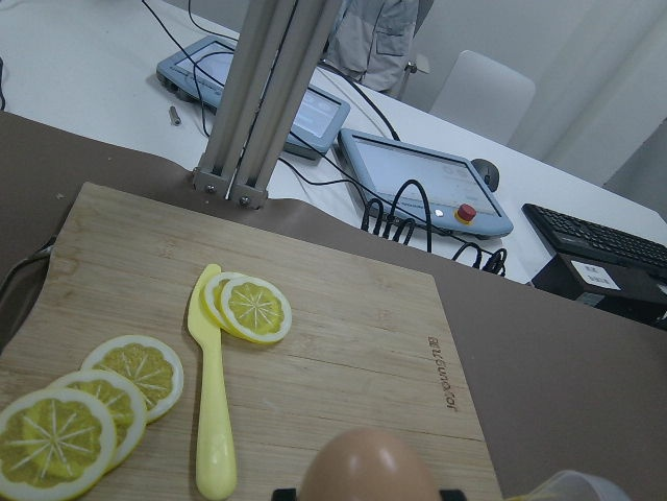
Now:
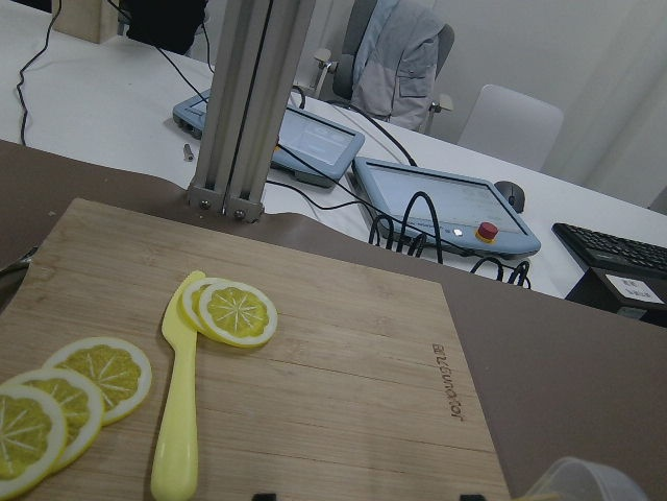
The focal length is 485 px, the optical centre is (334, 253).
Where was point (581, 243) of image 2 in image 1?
[548, 226]
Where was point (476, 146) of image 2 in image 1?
[449, 113]
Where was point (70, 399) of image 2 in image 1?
[114, 400]
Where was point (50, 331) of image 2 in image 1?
[82, 329]
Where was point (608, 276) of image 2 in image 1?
[573, 262]
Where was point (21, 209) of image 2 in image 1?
[29, 191]
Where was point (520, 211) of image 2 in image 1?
[494, 190]
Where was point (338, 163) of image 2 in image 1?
[325, 135]
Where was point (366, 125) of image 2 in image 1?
[349, 91]
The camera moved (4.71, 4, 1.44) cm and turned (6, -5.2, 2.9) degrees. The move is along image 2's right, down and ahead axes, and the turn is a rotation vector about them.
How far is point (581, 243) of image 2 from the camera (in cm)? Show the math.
Match in image 1: (548, 226)
Lens distortion: small
Corrected for the turn = (548, 226) rotated by (-6, 5.2, -2.9) degrees = (602, 264)
Parallax in x = 602 − 581 = 21 px
Pixels from centre = 602 − 334 = 268 px
Depth = (focal length × move right − pixels from centre × move ahead) ÷ parallax = (485 × 4.71 − 268 × 1.44) ÷ 21 = (2284.35 − 385.92) ÷ 21 = 1898.43 ÷ 21 = 90.4 cm
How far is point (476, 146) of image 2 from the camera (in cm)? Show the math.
Match in image 1: (449, 113)
Lens distortion: small
Corrected for the turn = (449, 113) rotated by (-6, 5.2, -2.9) degrees = (487, 157)
Parallax in x = 487 − 476 = 11 px
Pixels from centre = 487 − 334 = 153 px
Depth = (focal length × move right − pixels from centre × move ahead) ÷ parallax = (485 × 4.71 − 153 × 1.44) ÷ 11 = (2284.35 − 220.32) ÷ 11 = 2064.03 ÷ 11 = 187.6 cm
